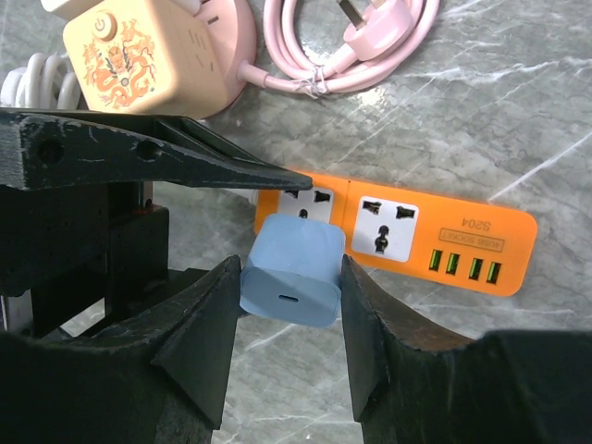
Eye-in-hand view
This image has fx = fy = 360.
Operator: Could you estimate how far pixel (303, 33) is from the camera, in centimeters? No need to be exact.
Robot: approx. 24 cm
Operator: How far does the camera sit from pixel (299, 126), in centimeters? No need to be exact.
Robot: approx. 25 cm
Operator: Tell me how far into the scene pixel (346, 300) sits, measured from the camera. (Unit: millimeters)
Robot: approx. 126 mm
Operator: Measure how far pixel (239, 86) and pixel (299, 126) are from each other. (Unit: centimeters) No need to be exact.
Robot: approx. 5 cm
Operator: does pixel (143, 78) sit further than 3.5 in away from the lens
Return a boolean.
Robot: true
